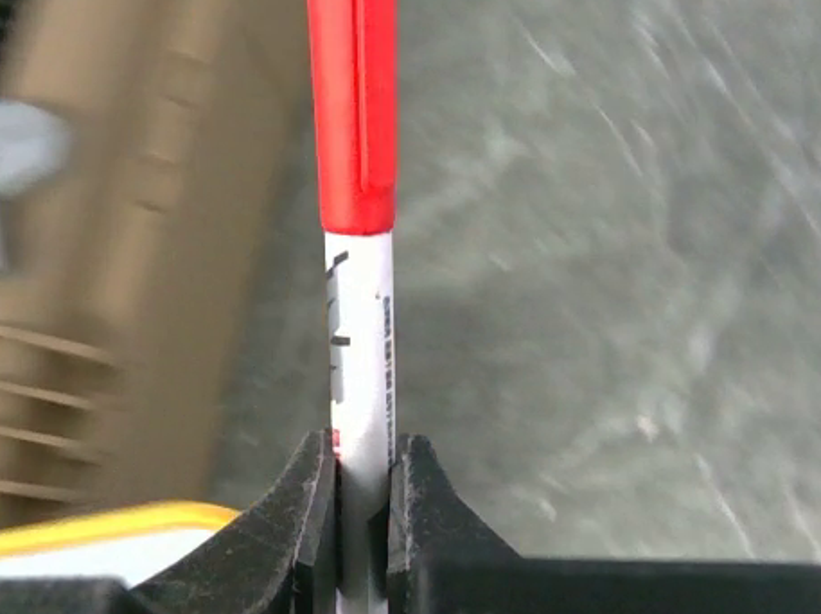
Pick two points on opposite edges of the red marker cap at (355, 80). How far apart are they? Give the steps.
True size ≈ 1.1 cm
Edges: (312, 81), (395, 80)
Apparent size = √((395 - 312)² + (81 - 80)²) = 83 px
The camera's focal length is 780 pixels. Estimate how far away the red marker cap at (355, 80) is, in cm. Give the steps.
Depth = focal length × true size / apparent size = 780 × 1.1 / 83 = 10.3 cm
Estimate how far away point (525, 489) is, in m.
0.456
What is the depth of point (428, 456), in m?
0.134
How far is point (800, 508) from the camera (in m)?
0.431
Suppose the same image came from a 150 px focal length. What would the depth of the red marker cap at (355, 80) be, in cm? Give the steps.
Depth = focal length × true size / apparent size = 150 × 1.1 / 83 = 2.0 cm
